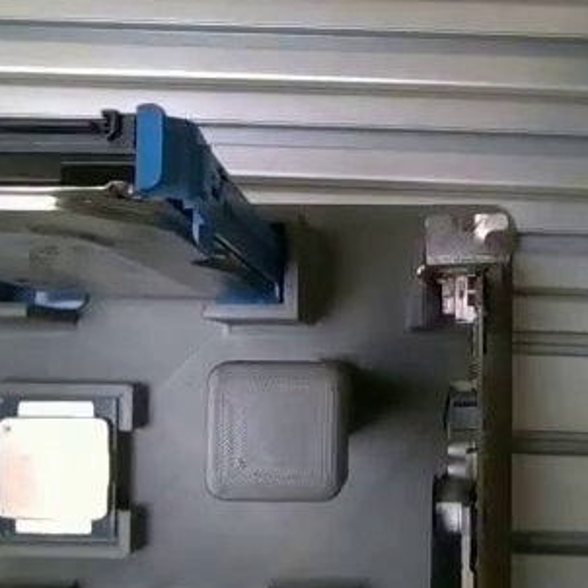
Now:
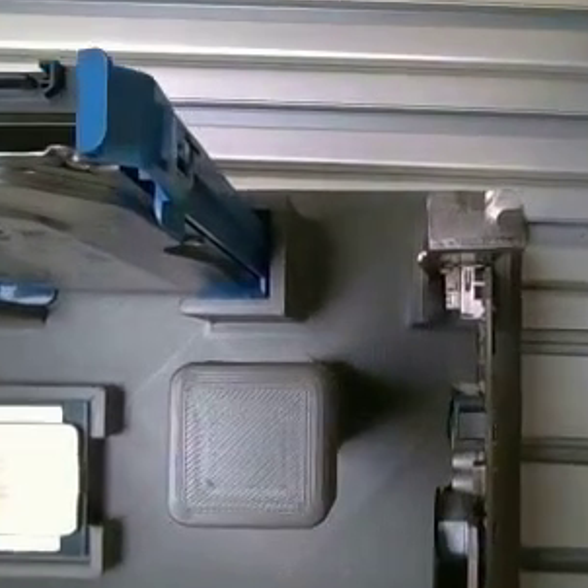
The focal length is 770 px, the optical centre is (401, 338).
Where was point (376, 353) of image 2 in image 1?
[379, 353]
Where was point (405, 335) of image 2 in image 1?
[406, 337]
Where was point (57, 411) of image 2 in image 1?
[89, 407]
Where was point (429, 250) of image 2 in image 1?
[426, 264]
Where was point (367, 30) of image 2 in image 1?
[370, 56]
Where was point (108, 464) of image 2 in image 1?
[134, 455]
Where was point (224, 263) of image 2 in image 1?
[244, 273]
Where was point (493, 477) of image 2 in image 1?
[484, 464]
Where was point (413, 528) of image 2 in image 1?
[413, 511]
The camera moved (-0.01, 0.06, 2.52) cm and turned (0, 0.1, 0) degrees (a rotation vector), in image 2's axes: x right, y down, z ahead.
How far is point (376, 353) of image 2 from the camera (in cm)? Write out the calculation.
Match in image 1: (379, 353)
Lens distortion: small
With the camera's turn undone = (379, 353) rotated by (0, -0.1, 0) degrees = (378, 353)
Parallax in x = 378 − 376 = 2 px, too small to triangulate
Estimated depth ≈ 27.2 cm
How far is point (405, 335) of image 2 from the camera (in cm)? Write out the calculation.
Match in image 1: (406, 337)
Lens distortion: small
With the camera's turn undone = (406, 337) rotated by (0, -0.1, 0) degrees = (405, 337)
Parallax in y = 337 − 335 = 2 px, too small to triangulate
Estimated depth ≈ 27.2 cm
